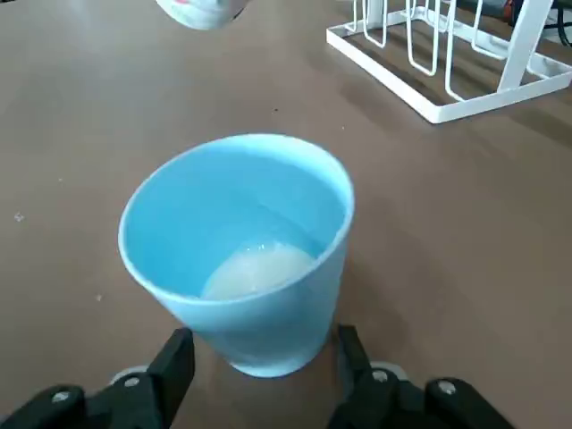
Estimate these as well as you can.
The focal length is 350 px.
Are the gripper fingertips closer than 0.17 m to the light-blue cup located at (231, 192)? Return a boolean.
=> true
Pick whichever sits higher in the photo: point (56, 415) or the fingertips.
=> the fingertips
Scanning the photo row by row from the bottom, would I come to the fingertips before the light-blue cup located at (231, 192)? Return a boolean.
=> true
